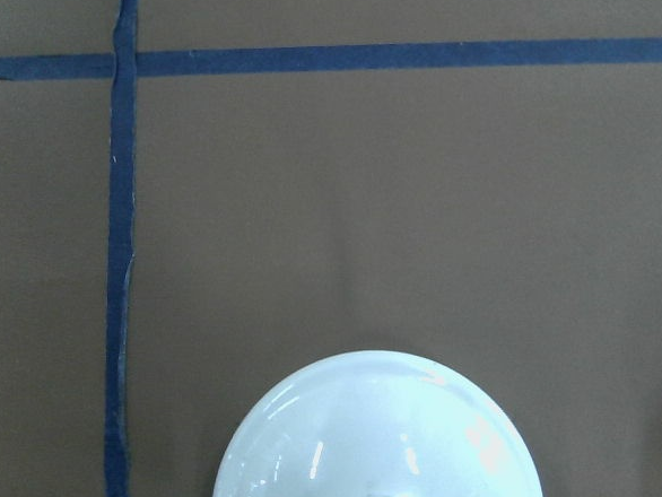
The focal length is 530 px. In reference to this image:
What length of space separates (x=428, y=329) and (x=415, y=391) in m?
0.022

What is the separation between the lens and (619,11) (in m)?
0.196

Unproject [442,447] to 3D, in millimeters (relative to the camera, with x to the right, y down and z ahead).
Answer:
(37, 67, 174)

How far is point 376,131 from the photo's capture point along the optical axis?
19.4 centimetres

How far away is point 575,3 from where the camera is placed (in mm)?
197

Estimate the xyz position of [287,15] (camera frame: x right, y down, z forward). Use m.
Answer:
(-0.016, -0.088, 0.199)

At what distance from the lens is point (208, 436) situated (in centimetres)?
18.3

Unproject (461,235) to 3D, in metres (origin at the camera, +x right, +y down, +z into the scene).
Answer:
(0.047, -0.005, 0.189)

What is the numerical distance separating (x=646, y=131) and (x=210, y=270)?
0.546ft

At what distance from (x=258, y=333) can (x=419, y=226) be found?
6.9cm

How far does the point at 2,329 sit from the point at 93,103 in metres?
0.089

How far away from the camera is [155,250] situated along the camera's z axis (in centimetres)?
19.1

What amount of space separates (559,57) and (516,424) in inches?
5.28

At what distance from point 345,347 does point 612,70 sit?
142mm

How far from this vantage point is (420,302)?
0.612 ft

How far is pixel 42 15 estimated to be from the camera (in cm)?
20.2

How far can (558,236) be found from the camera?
188 millimetres

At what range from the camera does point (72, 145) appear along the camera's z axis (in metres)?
0.196
